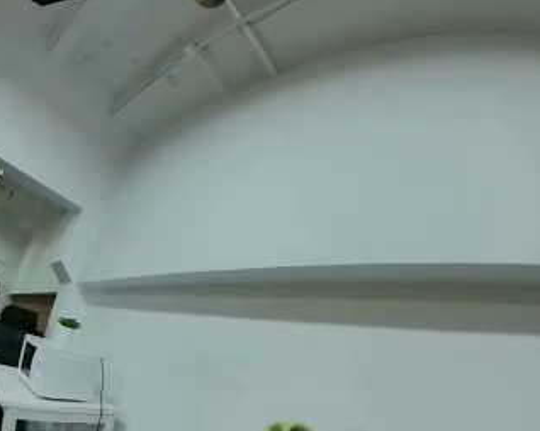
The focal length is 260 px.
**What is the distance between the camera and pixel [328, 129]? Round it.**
1.22 meters.

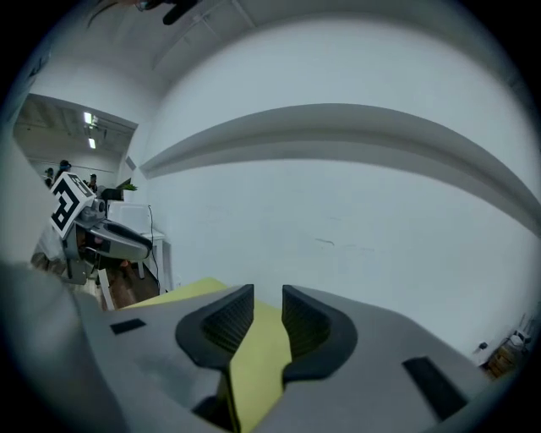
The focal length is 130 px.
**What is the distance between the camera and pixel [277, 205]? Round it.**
0.58 meters.

